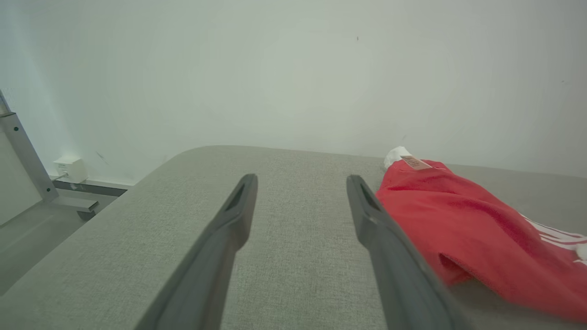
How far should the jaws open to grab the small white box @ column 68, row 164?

9.6cm, roughly.

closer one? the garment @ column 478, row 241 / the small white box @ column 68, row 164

The garment is in front.

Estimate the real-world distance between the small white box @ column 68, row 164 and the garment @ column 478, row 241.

Close to 117.2cm.

